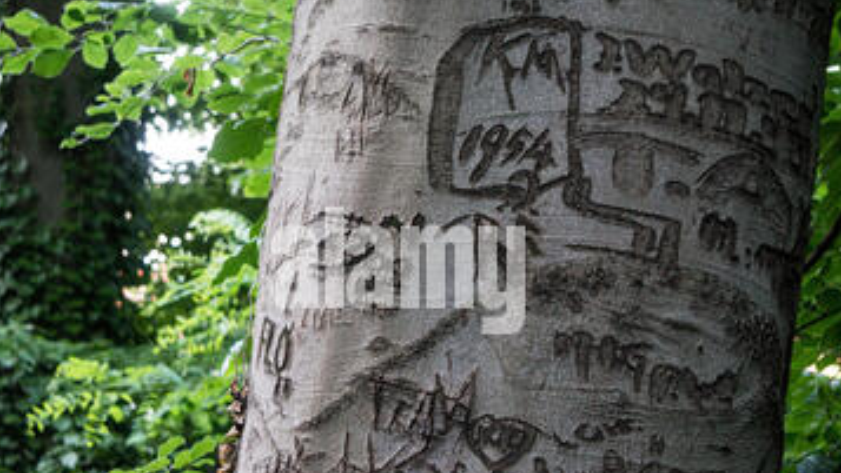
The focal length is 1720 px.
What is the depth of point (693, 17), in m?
1.735
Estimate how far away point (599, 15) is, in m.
1.724
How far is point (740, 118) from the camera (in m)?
1.744
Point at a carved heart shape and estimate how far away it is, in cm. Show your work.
Location: (500, 441)
Endpoints: (465, 438), (533, 443)
Apparent size = √((533 - 465)² + (443 - 438)²) = 68 px
Real size ≈ 6.5 cm
Distance = focal length × real size / apparent size = 1720 × 6.5 / 68 = 164.4 cm
